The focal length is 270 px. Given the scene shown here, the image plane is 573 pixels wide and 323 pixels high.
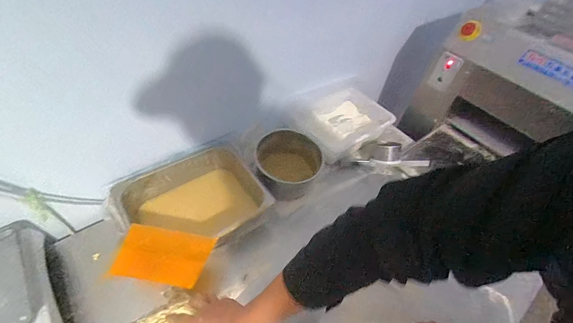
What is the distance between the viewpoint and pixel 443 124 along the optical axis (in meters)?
1.06

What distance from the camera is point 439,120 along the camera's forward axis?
1067mm

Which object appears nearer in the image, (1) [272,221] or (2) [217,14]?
(2) [217,14]

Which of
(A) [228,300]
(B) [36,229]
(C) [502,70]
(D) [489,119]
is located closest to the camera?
(A) [228,300]

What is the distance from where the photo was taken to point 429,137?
3.374 feet

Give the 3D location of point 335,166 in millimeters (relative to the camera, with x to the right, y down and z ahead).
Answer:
(160, 15, 895)

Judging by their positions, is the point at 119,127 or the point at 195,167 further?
the point at 195,167

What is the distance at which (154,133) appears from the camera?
28.51 inches

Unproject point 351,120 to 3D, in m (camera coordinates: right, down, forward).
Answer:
(0.257, -0.164, 1.086)

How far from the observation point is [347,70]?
0.90m

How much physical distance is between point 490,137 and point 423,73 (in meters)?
0.38

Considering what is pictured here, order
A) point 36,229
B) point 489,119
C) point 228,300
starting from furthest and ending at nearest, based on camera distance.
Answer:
point 489,119
point 36,229
point 228,300

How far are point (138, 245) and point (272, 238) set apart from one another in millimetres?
326

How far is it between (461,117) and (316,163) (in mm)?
593

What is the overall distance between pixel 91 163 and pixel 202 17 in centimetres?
43.6

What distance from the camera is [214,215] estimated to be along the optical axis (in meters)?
0.78

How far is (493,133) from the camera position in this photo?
1.02 m

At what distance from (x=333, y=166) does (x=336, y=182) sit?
53 mm

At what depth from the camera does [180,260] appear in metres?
0.57

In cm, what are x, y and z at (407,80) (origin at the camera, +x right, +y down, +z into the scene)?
(41.7, -27.6, 94.1)

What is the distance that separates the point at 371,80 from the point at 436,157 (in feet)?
1.23

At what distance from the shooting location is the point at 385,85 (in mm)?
952

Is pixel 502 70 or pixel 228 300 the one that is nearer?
pixel 228 300
